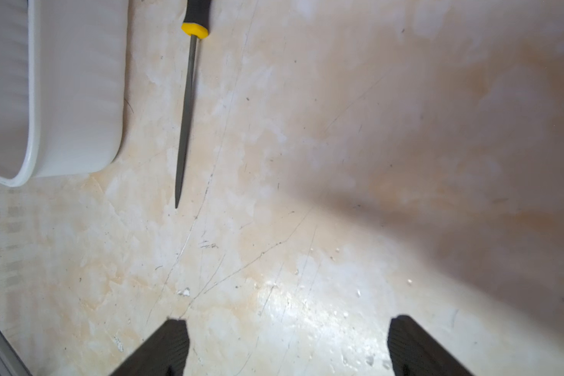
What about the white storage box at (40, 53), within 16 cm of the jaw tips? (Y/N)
N

